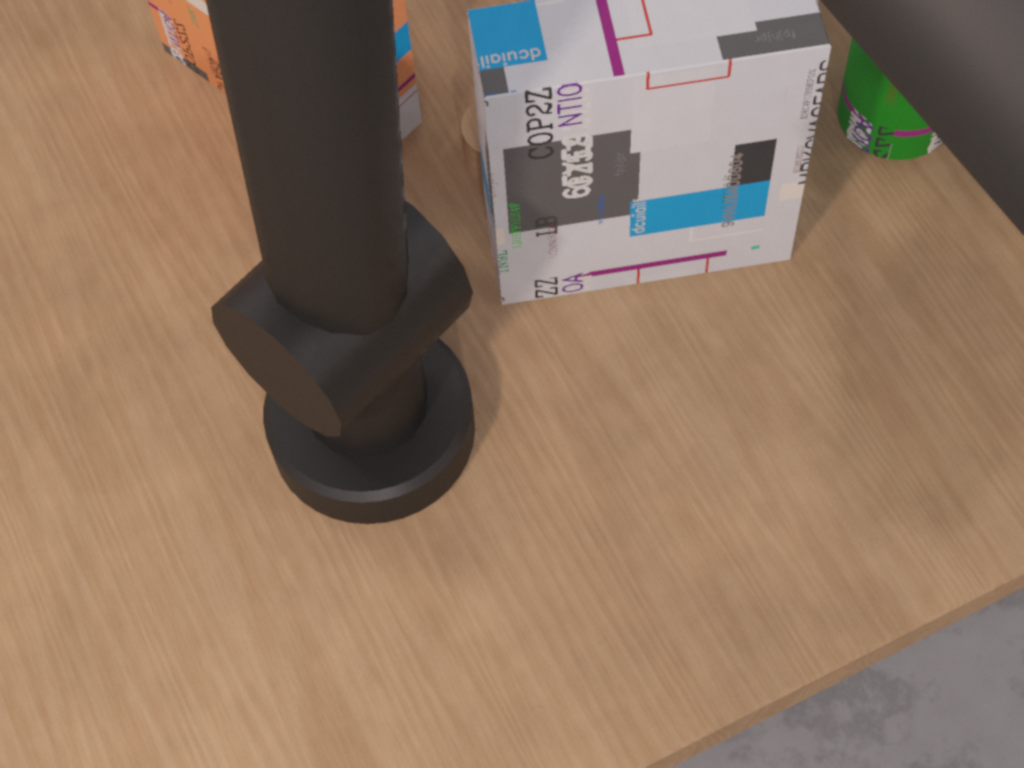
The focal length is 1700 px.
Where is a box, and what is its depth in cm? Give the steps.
Location: (642, 136)
Endpoints: (481, 155), (815, 124)
Apparent span = √((815 - 481)² + (155 - 124)²) = 335 px
Physical span ≈ 16.5 cm
Depth = focal length · physical span / apparent span = 1700 · 16.5 / 335 = 83.7 cm
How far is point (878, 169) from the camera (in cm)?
96.8
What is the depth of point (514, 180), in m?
0.834
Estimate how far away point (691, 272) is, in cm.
93.6
